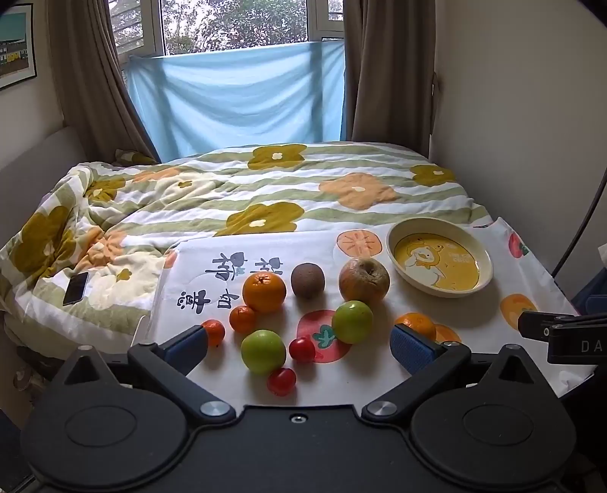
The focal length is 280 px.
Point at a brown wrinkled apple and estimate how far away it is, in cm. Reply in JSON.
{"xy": [363, 278], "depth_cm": 35.5}
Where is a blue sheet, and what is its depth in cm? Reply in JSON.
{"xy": [197, 103], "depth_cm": 139.4}
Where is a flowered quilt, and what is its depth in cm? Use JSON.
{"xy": [114, 223], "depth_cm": 93.8}
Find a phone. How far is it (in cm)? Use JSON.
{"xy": [74, 291], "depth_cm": 65.8}
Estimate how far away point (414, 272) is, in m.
0.434
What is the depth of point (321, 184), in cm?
105.0
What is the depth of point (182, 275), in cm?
45.3
